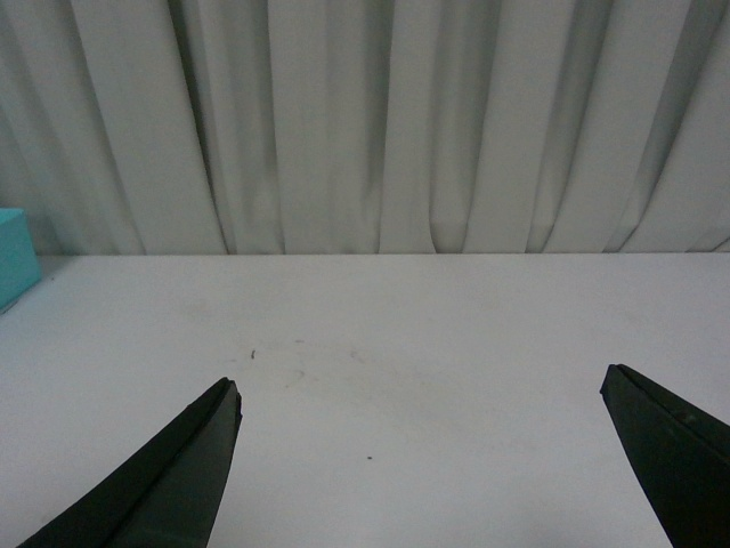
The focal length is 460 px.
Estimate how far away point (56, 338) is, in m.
0.537
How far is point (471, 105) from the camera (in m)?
0.563
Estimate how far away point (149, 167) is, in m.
0.585
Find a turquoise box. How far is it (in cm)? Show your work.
Position in the image: (18, 263)
Edge pixels: (20, 209), (20, 295)
Size in the image = 295 - 209 = 86 px
Physical size: about 11.4 cm
Depth = focal length * physical size / size in the image = 460 * 11.4 / 86 = 61.0 cm
